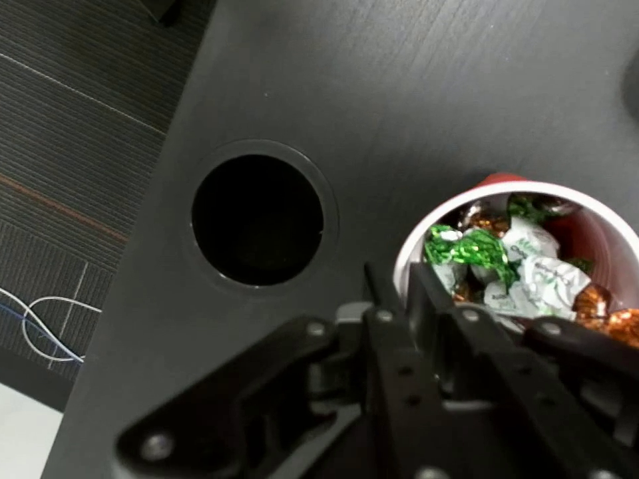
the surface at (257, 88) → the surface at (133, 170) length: 866 millimetres
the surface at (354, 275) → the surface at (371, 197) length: 46 millimetres
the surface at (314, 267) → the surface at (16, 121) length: 1023 millimetres
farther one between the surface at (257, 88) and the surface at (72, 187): the surface at (72, 187)
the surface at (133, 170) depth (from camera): 1037 millimetres
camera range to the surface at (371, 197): 265 millimetres
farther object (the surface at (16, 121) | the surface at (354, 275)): the surface at (16, 121)
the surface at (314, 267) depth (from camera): 278 millimetres
